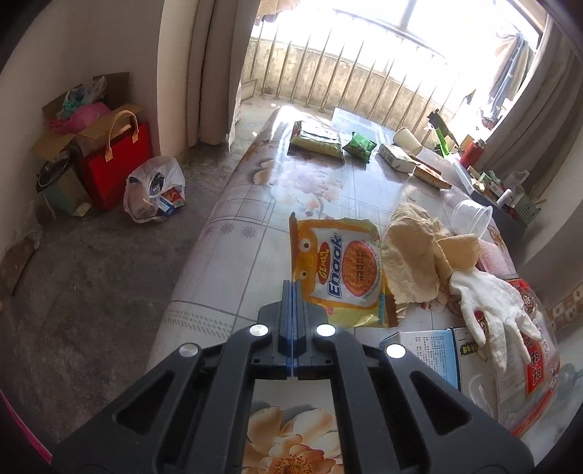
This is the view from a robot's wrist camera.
**Question:** Estimate the camera's range to the yellow snack packet. Give it in centimetres. Round it. Just the number.
**Answer:** 15

